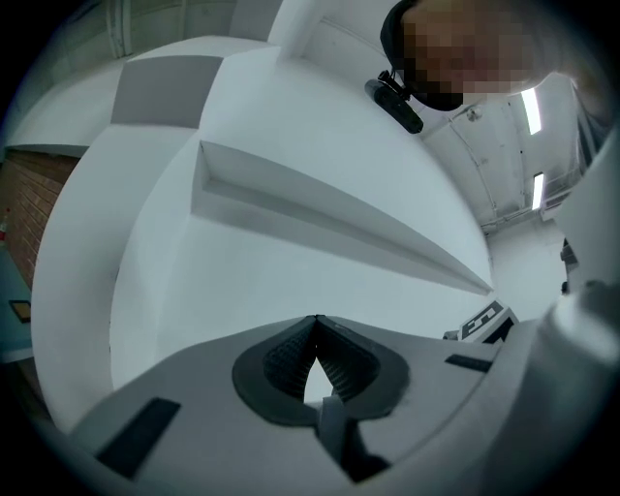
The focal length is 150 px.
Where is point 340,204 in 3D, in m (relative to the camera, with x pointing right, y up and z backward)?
(0.095, 0.136, -0.478)

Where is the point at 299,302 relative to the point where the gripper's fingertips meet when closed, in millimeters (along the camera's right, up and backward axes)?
(-46, -125, -325)

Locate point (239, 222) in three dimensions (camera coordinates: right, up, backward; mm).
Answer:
(-222, 71, -419)

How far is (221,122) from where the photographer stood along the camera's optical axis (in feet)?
0.994

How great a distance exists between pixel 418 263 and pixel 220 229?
985 millimetres

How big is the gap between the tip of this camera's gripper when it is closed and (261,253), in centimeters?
35.5

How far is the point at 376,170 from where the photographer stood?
0.532m

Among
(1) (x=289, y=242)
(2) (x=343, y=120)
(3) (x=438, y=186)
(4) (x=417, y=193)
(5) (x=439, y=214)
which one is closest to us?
(1) (x=289, y=242)

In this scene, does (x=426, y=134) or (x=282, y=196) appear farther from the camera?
(x=426, y=134)

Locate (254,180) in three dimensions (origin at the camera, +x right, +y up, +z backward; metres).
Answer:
(-0.180, 0.201, -0.416)

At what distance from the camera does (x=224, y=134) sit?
30.0 centimetres

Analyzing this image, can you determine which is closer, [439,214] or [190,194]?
[190,194]

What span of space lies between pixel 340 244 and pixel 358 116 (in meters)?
0.760

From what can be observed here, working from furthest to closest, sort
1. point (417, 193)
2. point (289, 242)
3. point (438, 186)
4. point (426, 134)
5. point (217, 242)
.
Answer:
point (426, 134)
point (438, 186)
point (417, 193)
point (289, 242)
point (217, 242)

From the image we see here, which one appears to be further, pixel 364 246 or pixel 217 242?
pixel 364 246

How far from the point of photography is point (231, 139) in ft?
0.999

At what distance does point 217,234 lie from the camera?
384mm

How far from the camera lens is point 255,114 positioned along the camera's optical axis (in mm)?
358

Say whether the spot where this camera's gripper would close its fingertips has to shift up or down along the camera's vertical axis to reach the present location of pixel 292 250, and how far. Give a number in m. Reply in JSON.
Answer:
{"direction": "up", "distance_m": 0.037}

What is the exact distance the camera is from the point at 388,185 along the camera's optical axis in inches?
21.31

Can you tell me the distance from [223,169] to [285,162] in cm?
19.7

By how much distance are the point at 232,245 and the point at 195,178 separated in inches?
8.88

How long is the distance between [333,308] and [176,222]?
0.541 m

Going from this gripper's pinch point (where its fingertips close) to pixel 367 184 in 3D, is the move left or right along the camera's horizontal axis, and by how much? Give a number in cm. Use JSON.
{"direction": "right", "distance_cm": 18.7}

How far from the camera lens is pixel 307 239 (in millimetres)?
497

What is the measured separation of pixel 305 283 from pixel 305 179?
1.031 ft

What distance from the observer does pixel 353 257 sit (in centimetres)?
55.9
